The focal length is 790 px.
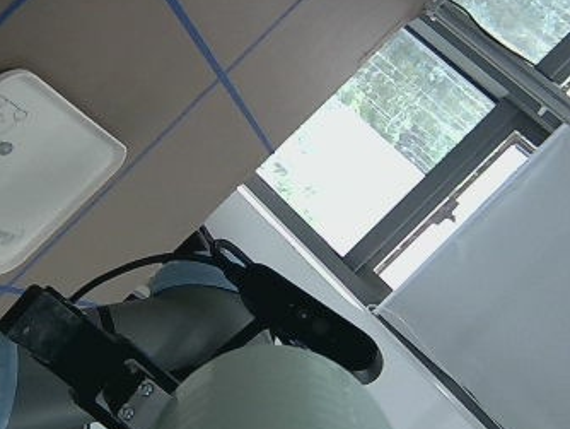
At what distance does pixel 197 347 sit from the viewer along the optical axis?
507 millimetres

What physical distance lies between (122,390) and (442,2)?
119.5cm

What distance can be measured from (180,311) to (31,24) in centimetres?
31.2

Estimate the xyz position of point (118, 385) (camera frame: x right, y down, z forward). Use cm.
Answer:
(-6.6, 6.8, 31.2)

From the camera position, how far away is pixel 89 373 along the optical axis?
31.3 centimetres

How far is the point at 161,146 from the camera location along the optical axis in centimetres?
103.2

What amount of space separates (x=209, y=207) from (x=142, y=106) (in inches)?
17.60

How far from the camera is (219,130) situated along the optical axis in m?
1.137

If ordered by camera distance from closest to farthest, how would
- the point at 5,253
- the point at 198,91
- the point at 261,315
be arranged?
the point at 261,315 < the point at 5,253 < the point at 198,91

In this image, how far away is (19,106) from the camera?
0.735m

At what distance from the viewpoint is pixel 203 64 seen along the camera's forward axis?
951 millimetres

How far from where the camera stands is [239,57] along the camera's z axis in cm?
100.6

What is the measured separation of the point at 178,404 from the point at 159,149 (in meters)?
0.883

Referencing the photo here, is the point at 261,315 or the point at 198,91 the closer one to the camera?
the point at 261,315

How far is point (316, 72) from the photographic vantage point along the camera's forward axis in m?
1.249

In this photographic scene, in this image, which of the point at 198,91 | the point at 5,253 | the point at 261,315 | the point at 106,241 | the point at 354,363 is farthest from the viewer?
the point at 106,241

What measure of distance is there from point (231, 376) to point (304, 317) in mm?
235

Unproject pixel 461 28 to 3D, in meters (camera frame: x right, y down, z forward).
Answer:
(0.295, -0.313, 1.351)

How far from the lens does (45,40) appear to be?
2.279ft

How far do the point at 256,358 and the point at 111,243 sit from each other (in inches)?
39.67

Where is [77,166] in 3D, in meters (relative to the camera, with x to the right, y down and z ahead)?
(-0.240, -0.055, 0.901)

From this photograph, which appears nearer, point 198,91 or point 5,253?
point 5,253
